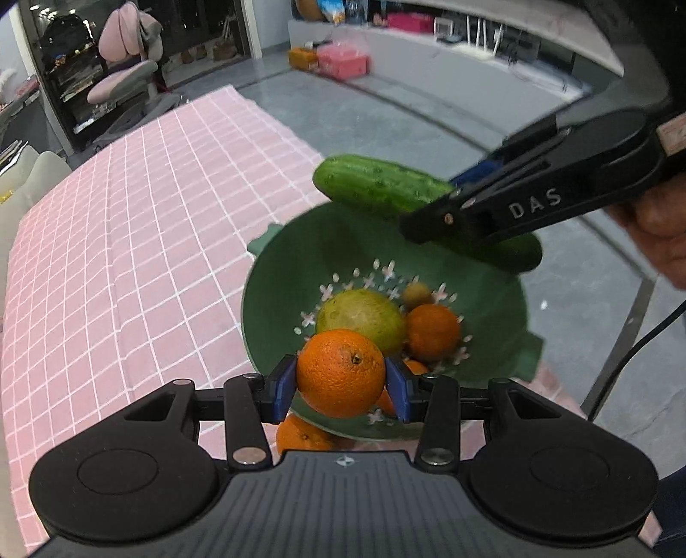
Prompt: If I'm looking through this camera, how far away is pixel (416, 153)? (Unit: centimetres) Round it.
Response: About 112 centimetres

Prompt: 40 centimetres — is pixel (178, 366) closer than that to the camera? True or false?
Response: True

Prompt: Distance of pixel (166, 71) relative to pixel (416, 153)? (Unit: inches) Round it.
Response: About 128 inches

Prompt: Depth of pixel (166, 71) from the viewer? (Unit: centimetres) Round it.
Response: About 254 centimetres

